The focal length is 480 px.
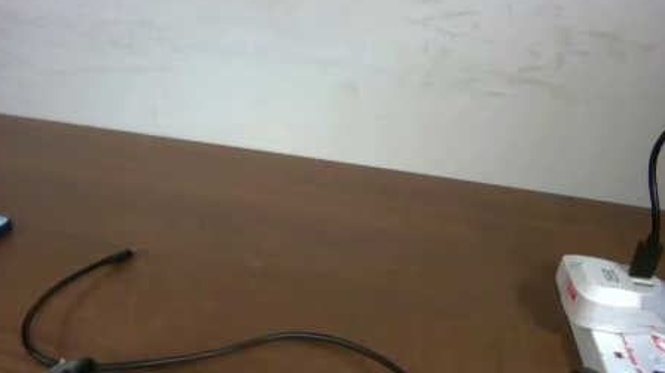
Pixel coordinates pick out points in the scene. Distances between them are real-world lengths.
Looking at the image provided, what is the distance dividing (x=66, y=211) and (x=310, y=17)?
0.342m

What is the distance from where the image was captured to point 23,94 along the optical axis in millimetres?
690

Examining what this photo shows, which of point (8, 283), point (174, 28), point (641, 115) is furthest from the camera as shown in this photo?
point (174, 28)

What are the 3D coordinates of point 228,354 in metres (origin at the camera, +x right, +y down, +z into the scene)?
(-0.071, 0.115, 0.325)

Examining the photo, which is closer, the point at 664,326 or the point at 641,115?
the point at 664,326

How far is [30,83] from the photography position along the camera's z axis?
68.1cm

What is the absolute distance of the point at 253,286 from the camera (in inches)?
15.56

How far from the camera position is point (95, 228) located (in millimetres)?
455

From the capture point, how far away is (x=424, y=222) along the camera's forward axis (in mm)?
516

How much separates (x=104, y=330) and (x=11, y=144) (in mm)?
401

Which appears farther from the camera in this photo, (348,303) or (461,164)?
(461,164)

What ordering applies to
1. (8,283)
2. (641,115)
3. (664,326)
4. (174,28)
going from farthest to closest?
1. (174,28)
2. (641,115)
3. (8,283)
4. (664,326)

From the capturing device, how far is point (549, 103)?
56.9 cm

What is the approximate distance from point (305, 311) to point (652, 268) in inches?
10.01

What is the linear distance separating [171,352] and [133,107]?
443 millimetres

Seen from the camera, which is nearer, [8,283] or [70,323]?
[70,323]

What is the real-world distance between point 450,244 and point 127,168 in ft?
1.259

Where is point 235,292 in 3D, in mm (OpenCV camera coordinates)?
(-78, 86, 388)

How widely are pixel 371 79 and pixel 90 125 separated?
0.407m

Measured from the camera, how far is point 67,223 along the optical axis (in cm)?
45.9

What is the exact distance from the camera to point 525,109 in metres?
0.577

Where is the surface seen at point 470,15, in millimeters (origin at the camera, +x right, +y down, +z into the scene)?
(155, -190, 546)

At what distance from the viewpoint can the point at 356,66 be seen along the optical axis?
0.592 meters
